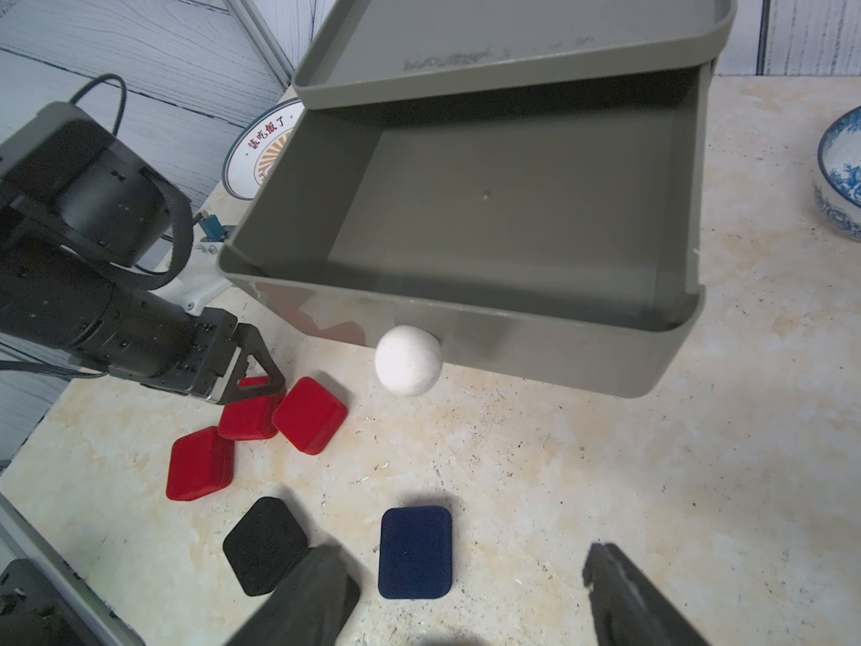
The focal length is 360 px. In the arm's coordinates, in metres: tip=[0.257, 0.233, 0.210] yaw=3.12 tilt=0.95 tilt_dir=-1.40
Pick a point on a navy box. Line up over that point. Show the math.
Navy box: at (414, 551)
Spot straight below the gripper: (536, 541)
Offset right in the picture ~ -0.087 m
Offset up in the picture ~ -0.006 m
Picture right, in the arm's axes = (cos(yaw), sin(yaw)) = (cos(3.12), sin(3.12)) = (-1.000, 0.022)
Picture up, in the arm's axes = (-sin(yaw), cos(yaw)) = (-0.022, -1.000)
Move = offset right * picture right + offset up * picture up = -0.087 * (-1.000, 0.022) + (-0.006) * (-0.022, -1.000) = (0.087, 0.004) m
Target = tip + move = (0.257, 0.233) + (0.087, 0.004) = (0.344, 0.237) m
Length of the move = sqrt(0.087**2 + 0.004**2) = 0.087 m
Lined up to begin with (within 0.02 m)? 0.087 >= 0.02, so no
